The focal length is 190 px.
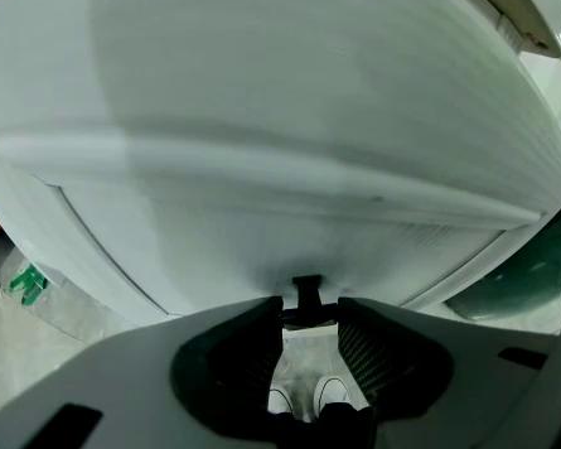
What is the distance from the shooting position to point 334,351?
0.507 metres

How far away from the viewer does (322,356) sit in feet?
1.640

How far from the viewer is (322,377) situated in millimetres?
462

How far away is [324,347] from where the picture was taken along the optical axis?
51.7cm
